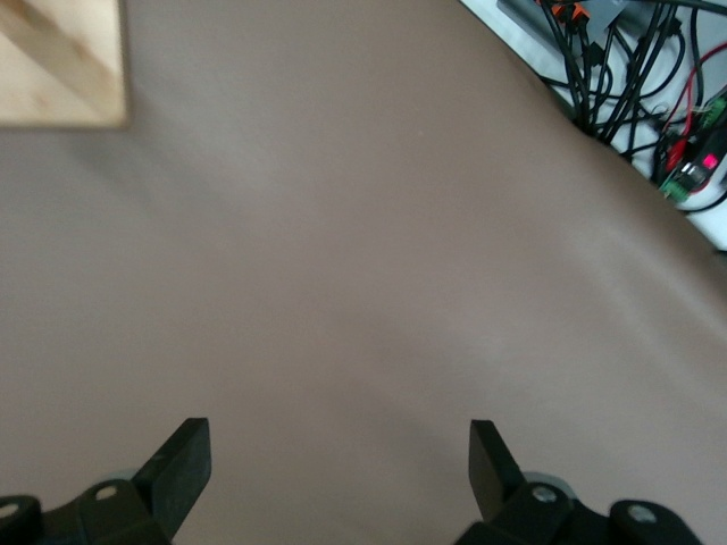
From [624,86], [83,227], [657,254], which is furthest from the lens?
[657,254]

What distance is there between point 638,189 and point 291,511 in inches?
18.40

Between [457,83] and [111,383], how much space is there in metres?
0.42

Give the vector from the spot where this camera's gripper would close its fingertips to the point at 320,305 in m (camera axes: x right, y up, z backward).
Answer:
(-0.033, 0.035, -0.250)

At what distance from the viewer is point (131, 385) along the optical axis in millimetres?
403

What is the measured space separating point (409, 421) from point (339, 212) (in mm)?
214

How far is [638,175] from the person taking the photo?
1.413ft

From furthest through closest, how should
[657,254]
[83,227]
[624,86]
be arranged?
[657,254] → [624,86] → [83,227]

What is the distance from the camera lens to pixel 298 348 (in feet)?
1.36

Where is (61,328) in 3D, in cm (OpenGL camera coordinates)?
(-27.4, -4.6, -39.2)

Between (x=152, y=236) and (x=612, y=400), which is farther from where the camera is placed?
(x=612, y=400)

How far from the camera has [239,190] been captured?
0.40 metres

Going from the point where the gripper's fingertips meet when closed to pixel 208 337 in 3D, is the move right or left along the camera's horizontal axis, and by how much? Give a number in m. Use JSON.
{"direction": "left", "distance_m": 0.136}

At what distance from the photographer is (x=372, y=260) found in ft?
1.36

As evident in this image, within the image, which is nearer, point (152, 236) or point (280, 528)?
point (152, 236)

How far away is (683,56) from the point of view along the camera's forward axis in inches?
16.37

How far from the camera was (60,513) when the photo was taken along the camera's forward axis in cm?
10.5

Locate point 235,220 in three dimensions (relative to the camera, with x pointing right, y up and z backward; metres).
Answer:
(-0.119, 0.051, -0.400)

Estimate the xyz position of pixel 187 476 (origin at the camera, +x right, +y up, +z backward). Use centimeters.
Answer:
(-5.4, -6.0, -13.2)

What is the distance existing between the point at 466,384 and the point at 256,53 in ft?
1.20

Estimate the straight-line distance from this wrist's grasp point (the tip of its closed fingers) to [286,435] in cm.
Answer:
28.1

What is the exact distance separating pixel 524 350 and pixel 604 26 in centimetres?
29.9

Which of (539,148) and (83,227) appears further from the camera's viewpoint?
(539,148)

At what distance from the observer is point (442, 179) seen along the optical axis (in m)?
0.41

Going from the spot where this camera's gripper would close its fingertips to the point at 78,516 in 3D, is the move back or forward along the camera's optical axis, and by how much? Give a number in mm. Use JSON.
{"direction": "back", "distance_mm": 67}

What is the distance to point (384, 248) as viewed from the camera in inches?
16.33

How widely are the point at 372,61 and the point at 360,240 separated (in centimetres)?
16.2
